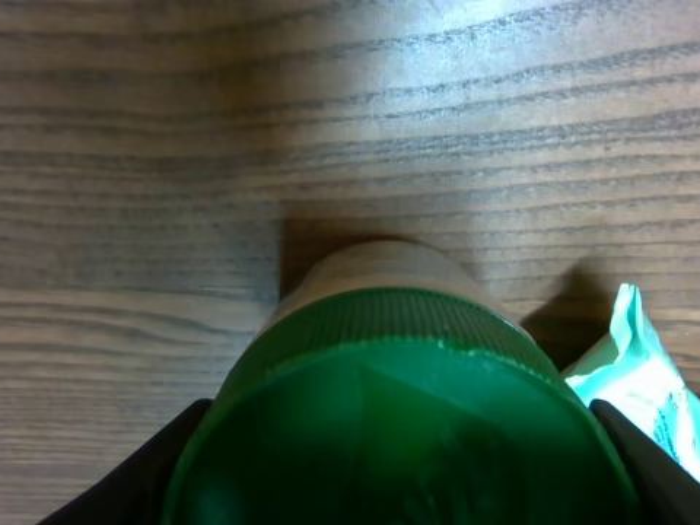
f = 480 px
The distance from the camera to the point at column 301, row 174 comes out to 13.0 centimetres.
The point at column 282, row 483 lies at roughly 6.8 centimetres from the camera.
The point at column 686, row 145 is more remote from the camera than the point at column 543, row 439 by 6.2 centimetres.
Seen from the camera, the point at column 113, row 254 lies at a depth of 13.9 centimetres.
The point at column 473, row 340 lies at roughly 6.8 centimetres from the camera.
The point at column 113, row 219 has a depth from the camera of 13.5 centimetres.
